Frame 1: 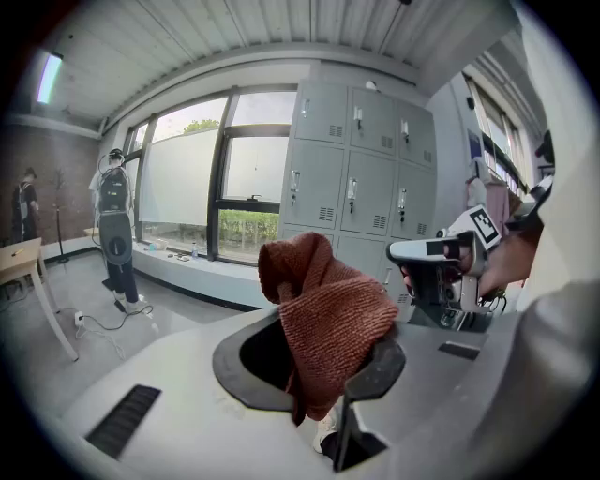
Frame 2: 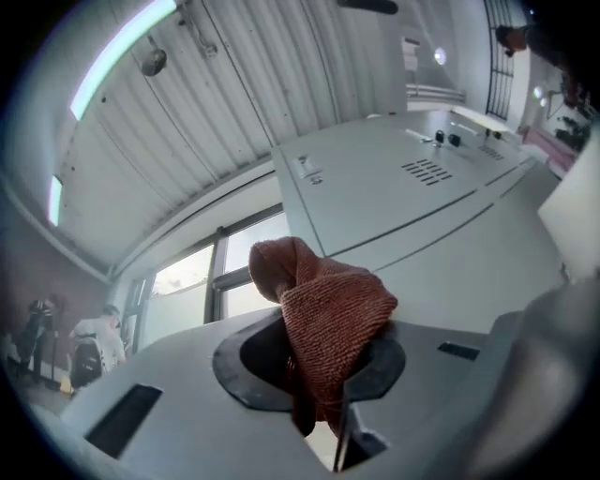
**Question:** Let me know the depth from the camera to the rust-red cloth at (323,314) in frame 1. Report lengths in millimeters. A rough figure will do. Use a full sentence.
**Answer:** The rust-red cloth at (323,314) in frame 1 lies at roughly 62mm from the camera.

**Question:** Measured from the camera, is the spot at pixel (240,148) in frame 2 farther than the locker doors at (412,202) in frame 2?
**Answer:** yes

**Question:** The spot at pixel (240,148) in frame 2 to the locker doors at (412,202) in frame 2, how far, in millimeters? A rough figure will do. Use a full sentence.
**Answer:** The vector from the spot at pixel (240,148) in frame 2 to the locker doors at (412,202) in frame 2 has a length of 1557mm.

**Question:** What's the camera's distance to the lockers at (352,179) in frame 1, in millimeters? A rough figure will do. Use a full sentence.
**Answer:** Looking through the camera, the lockers at (352,179) in frame 1 is about 645mm away.

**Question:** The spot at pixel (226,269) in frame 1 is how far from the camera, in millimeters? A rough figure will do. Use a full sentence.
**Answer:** The spot at pixel (226,269) in frame 1 is at a depth of 1328mm.

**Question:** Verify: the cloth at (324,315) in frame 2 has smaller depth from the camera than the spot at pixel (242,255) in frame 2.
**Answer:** yes

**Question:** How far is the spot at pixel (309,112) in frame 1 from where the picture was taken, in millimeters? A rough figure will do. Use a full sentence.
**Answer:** The spot at pixel (309,112) in frame 1 is at a depth of 591mm.

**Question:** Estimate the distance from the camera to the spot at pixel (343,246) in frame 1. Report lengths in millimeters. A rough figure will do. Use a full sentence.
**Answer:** The spot at pixel (343,246) in frame 1 appears at a camera distance of 703mm.

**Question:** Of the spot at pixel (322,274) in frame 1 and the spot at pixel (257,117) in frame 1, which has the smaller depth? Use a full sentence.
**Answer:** Of the spot at pixel (322,274) in frame 1 and the spot at pixel (257,117) in frame 1, the shallower in depth is the spot at pixel (322,274) in frame 1.

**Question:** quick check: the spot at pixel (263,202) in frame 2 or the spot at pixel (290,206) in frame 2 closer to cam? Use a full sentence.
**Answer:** Checking the spot at pixel (263,202) in frame 2 against the spot at pixel (290,206) in frame 2, the one with less depth is the spot at pixel (290,206) in frame 2.

